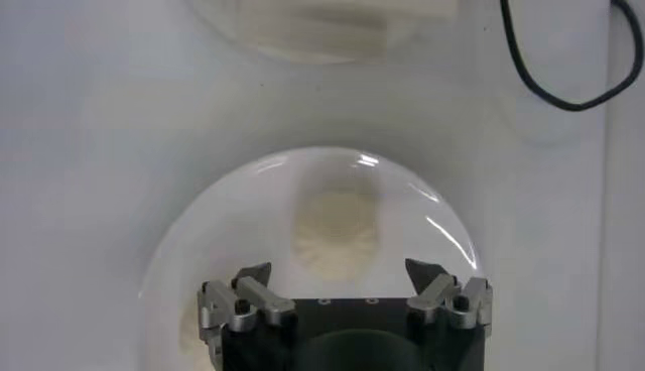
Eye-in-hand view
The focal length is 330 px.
Length of the straight line joining point <31, 345> and the bun located at <336, 232> (mm)? Digits only.
274

Length of the straight line joining point <342, 75> and point <596, 72> (mm)? Digits only.
276

Length of the straight line joining point <429, 38> and point <586, 169> (mm)? Digits only.
220

Length of the straight line joining point <20, 135> and point <209, 99> (mm)? Digits only.
156

